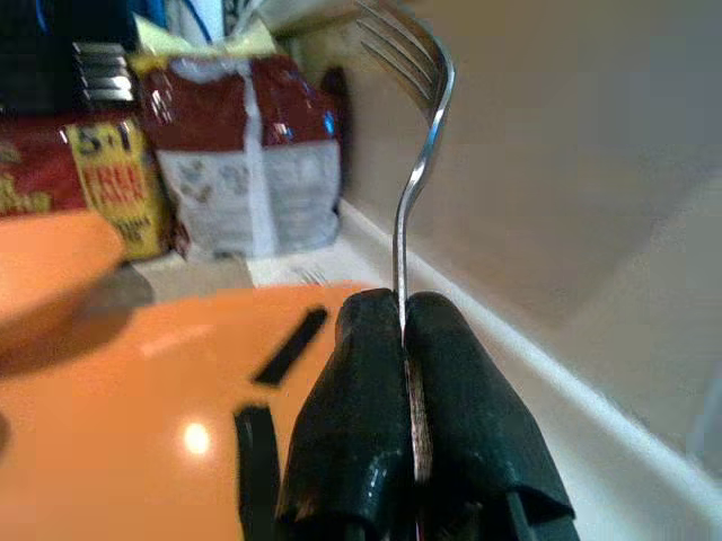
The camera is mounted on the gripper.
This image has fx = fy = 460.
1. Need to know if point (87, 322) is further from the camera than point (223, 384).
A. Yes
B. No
A
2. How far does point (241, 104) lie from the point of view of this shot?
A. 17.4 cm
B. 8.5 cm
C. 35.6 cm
C
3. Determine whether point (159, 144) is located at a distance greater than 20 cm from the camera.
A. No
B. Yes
B
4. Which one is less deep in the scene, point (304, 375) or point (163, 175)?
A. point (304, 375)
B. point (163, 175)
A
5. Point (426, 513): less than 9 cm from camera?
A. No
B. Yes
B
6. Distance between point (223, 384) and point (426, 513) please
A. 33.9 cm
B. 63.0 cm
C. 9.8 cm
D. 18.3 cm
D
